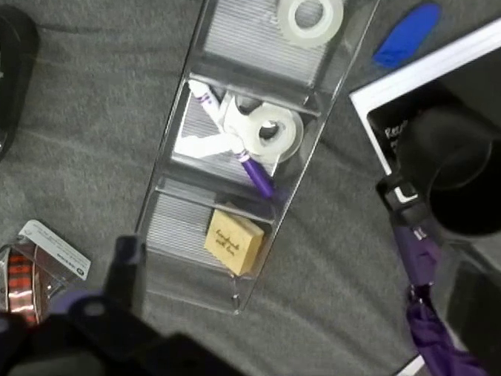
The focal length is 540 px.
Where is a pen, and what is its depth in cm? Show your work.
Pixel: (201, 90)
Edge pixels: (193, 80), (272, 195)
Span in pixels = sqrt((272 - 193)^2 + (195 - 80)^2) = 140 px
True span ≈ 13.6 cm
Distance = focal length * true span / span in pixels = 540 * 13.6 / 140 = 52.5 cm
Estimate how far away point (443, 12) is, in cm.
46.4
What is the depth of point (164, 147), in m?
0.536
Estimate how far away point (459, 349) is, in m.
0.564
